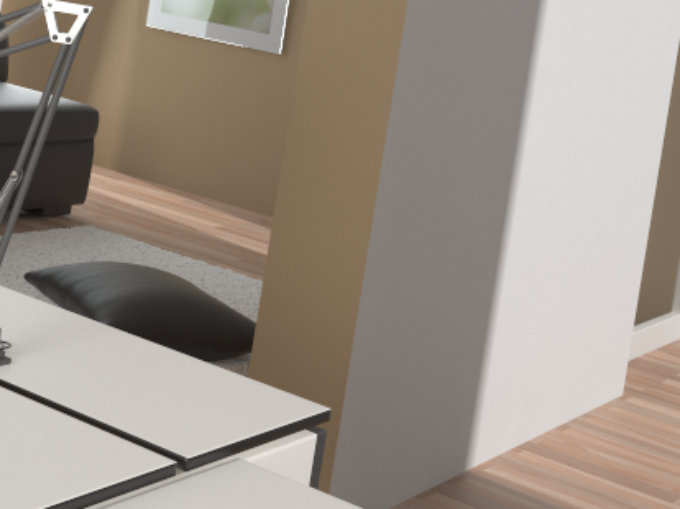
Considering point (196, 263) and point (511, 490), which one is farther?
point (196, 263)

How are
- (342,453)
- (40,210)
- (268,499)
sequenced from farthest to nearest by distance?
(40,210)
(342,453)
(268,499)

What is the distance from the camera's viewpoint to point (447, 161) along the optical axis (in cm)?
343

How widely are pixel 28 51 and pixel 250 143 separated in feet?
4.89

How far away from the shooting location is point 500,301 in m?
3.88

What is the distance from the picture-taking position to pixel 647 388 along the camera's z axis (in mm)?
5034

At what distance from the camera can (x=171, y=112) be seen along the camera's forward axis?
7.05 meters

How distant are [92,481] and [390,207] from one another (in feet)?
5.81

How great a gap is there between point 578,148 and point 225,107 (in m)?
3.04

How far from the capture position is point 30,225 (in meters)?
5.77

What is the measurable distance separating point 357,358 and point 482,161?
63 cm

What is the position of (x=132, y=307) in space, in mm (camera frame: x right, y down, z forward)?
(-583, 145, 4152)

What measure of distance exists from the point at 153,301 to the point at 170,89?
3.00 metres

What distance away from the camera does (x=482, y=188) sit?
11.9 feet

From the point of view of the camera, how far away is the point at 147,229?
19.9 feet

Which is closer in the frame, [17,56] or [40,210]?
[40,210]

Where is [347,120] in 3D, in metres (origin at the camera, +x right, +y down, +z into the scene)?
(0.02, -0.29, 3.19)

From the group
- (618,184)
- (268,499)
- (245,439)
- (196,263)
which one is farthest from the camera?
(196,263)

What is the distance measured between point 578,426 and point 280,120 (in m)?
2.68

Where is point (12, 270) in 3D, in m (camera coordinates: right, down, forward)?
(-1.10, 0.05, 4.94)

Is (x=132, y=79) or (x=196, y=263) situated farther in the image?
(x=132, y=79)

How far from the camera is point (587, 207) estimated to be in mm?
4271

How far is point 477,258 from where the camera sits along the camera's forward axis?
12.1 feet
